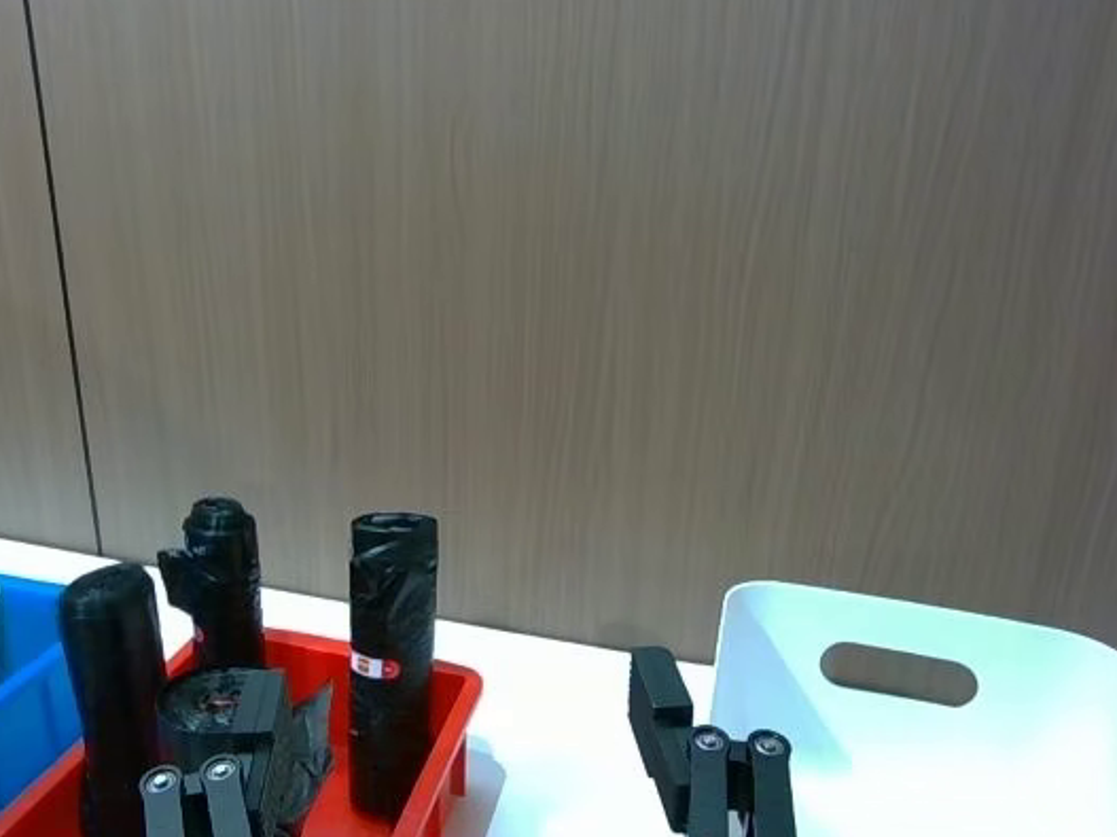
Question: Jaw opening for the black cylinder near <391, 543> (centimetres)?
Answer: 4.0 centimetres

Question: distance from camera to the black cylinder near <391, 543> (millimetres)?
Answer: 418 millimetres

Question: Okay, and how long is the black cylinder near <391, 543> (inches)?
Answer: 6.5 inches

